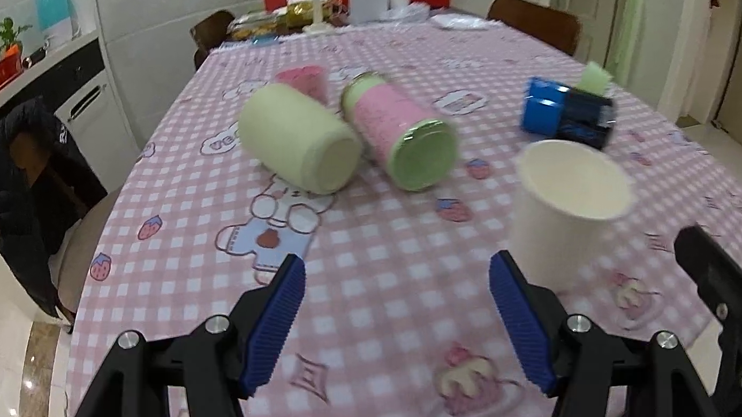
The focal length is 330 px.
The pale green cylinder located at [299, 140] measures 6.8 cm across.
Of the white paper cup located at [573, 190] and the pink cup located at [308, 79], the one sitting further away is the pink cup.
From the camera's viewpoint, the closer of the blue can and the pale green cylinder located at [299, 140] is the pale green cylinder.
